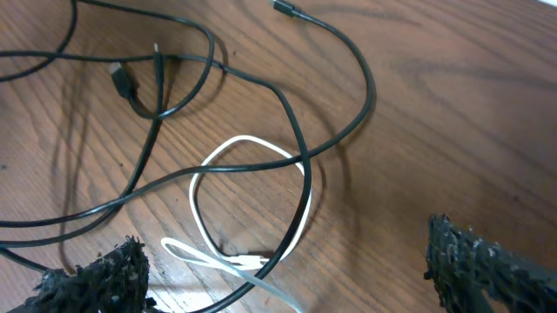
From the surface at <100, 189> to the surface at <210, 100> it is 12.2cm.
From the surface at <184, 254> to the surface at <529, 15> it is 32.7cm.
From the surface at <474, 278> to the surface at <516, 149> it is 17.4cm.
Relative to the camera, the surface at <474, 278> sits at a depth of 7.0cm.
